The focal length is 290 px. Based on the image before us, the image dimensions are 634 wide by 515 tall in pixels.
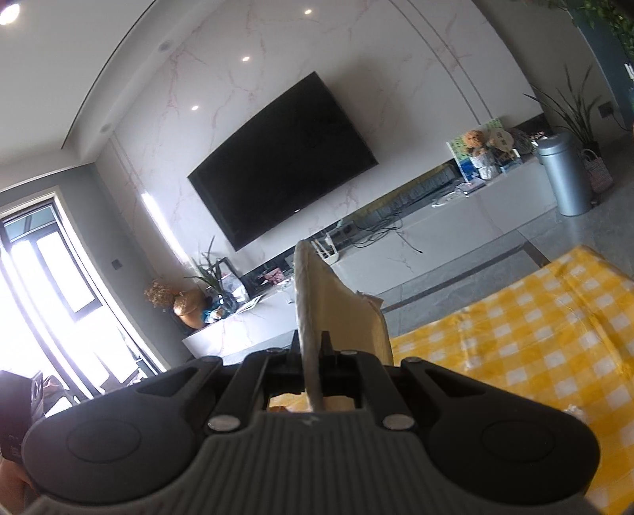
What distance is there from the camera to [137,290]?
95.81 inches

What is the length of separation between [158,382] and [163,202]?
2532 millimetres

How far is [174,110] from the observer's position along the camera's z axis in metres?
1.86

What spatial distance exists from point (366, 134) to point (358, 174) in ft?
0.85

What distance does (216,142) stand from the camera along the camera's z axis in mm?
1891

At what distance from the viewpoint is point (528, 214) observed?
4.280 ft

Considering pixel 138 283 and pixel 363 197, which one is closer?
pixel 363 197

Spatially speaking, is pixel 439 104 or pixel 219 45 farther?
pixel 219 45

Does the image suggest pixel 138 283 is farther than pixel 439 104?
Yes

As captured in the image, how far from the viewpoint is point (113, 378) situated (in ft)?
9.39

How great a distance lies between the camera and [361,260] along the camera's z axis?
5.576ft

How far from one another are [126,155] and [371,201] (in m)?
2.13

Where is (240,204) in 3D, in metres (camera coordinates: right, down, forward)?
(-0.487, -0.423, 1.930)

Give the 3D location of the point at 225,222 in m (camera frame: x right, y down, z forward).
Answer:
(-0.614, -0.313, 2.020)

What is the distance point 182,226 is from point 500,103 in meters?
2.47

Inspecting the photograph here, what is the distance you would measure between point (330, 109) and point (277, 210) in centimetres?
71.7

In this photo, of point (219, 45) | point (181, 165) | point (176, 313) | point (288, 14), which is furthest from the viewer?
point (176, 313)

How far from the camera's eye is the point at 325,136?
1.60 metres

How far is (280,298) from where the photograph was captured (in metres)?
1.97

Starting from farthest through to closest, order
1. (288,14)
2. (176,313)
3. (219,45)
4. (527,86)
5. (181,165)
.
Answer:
(176,313) → (181,165) → (219,45) → (288,14) → (527,86)

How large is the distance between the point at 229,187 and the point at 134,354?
95.79 inches

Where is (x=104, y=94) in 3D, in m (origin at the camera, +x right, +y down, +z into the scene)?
(-1.725, -1.433, 1.691)

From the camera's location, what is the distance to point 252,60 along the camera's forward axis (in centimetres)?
158.2
